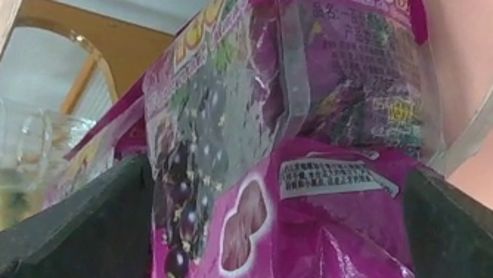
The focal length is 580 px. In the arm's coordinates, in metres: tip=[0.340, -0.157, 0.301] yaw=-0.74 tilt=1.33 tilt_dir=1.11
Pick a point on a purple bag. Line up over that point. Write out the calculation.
Purple bag: pixel (306, 49)
Spot straight below the gripper: (390, 200)
Error right in the picture ~ -0.004 m
Error up in the picture ~ 0.043 m
Picture right, in the arm's axes = (cos(yaw), sin(yaw)) = (cos(-0.74), sin(-0.74)) = (0.738, -0.674)
Picture up, in the arm's axes = (-sin(yaw), cos(yaw)) = (0.674, 0.738)
Move = error right * picture right + error up * picture up = -0.004 * (0.738, -0.674) + 0.043 * (0.674, 0.738) = (0.026, 0.034) m
Target = tip + move = (0.340, -0.157) + (0.026, 0.034) = (0.366, -0.123) m
Length of the move = sqrt(0.026**2 + 0.034**2) = 0.043 m
Lined up to begin with (within 0.02 m)? 0.043 >= 0.02, so no
